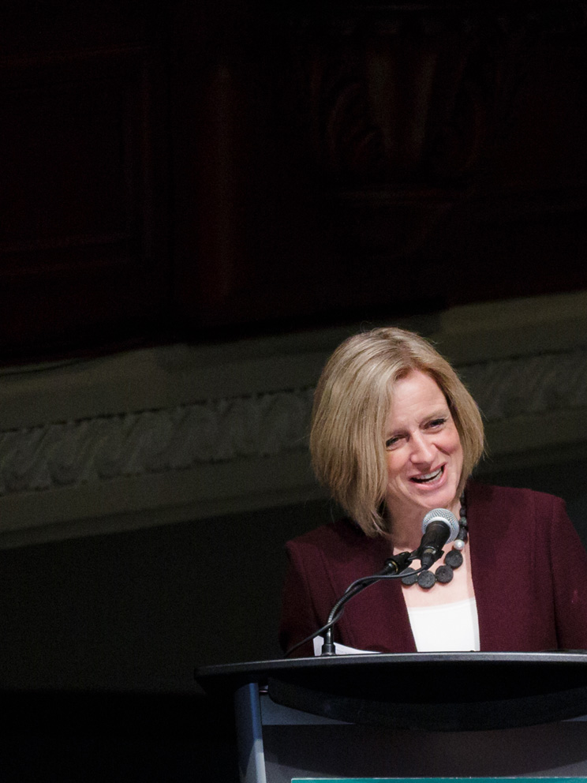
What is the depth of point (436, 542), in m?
11.612
